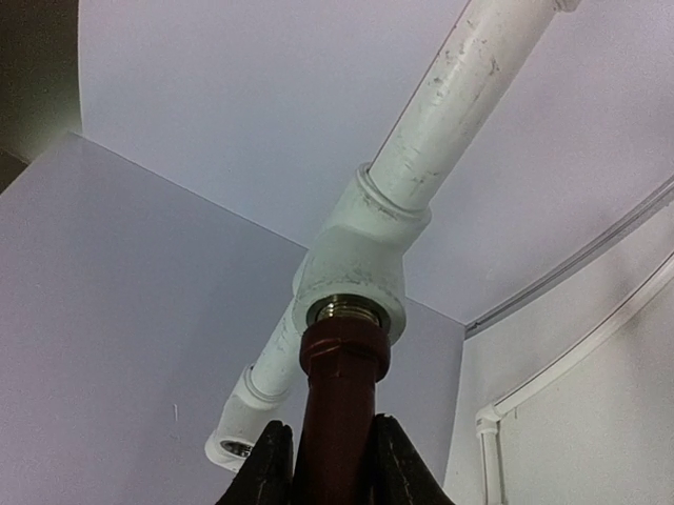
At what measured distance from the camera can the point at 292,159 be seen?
56.0cm

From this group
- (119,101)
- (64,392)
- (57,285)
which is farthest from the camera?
(119,101)

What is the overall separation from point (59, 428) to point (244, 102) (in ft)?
1.816

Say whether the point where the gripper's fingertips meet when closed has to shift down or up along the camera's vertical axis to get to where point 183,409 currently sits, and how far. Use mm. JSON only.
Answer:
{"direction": "down", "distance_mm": 178}

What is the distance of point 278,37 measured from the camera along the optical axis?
1.350 feet

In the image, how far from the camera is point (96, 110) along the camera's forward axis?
1.927ft

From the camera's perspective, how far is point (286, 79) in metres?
0.457

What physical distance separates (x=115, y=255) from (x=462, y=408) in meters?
0.675

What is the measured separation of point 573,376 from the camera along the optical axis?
0.393 metres

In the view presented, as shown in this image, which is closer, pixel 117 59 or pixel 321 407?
pixel 321 407

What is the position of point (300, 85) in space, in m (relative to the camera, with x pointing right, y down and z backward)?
(-0.039, -0.229, -0.459)

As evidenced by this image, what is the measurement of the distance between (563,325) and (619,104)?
1.067 ft

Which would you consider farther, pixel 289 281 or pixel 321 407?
pixel 289 281

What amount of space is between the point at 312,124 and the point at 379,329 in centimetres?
45.1

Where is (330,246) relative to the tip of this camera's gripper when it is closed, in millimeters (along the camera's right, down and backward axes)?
(-2, -53, -24)

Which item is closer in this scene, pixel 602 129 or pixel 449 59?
pixel 449 59

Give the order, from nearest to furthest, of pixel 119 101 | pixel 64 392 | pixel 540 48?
pixel 540 48, pixel 64 392, pixel 119 101

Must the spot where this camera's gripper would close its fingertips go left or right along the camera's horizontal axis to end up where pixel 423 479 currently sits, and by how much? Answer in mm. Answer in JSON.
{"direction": "right", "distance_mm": 17}

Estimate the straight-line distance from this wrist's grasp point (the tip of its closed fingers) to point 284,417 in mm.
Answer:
474

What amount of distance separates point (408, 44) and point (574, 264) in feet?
1.404

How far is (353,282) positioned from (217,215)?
24.25 inches

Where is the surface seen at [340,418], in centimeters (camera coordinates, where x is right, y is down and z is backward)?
(0.3, 4.1, -8.4)

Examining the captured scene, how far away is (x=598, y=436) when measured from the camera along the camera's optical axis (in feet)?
1.002

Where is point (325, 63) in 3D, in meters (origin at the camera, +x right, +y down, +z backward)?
(-0.004, -0.245, -0.425)

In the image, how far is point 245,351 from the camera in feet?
1.821

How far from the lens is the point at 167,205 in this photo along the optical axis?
25.23 inches

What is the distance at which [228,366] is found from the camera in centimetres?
53.1
